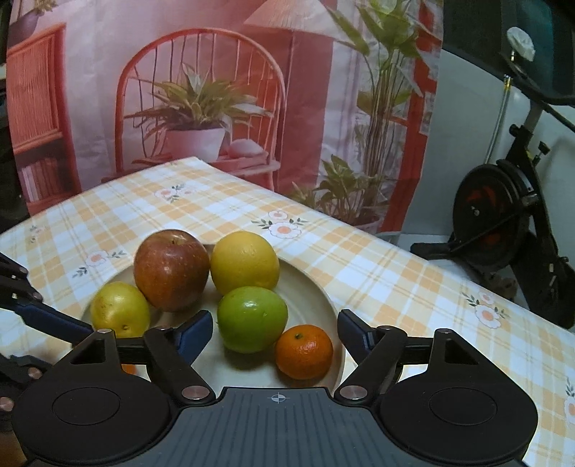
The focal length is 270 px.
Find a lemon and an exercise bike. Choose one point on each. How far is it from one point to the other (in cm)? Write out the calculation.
Lemon: at (242, 260), depth: about 19.6 cm
Exercise bike: at (500, 197), depth: about 79.5 cm
Gap in the image plane: about 97.5 cm
Depth gap = 79.5 - 19.6 = 59.9 cm
Total distance = sqrt(gap in the image plane^2 + depth gap^2) = sqrt(97.5^2 + 59.9^2) = 114.4 cm
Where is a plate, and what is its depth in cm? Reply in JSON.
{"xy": [220, 367], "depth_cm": 17.2}
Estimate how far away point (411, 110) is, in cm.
65.9
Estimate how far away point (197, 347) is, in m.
0.116
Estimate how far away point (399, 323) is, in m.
0.217
